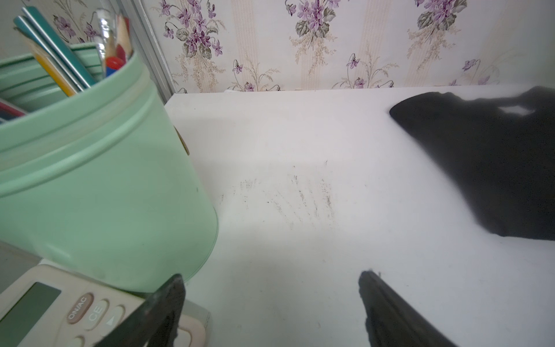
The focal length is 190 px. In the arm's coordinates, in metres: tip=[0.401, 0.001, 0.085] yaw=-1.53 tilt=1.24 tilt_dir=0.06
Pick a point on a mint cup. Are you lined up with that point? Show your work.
Mint cup: at (105, 180)
Going straight down, the gripper lands at: (278, 315)
Gap right in the image ~ -0.081 m
Gap up in the image ~ 0.032 m
Image right, in the arm's axes = (cos(yaw), sin(yaw)) = (cos(-1.53), sin(-1.53)) = (0.041, -0.999)
Image up, in the arm's axes = (-sin(yaw), cos(yaw)) = (0.999, 0.041)
Move = gap right * image right + gap up * image up = -0.081 * (0.041, -0.999) + 0.032 * (0.999, 0.041) = (0.029, 0.082) m
Target = tip + move = (0.401, 0.001) + (0.029, 0.082) = (0.430, 0.083) m
Length of the move = sqrt(0.029**2 + 0.082**2) = 0.087 m
Lined up (within 0.02 m)? 0.087 >= 0.02, so no
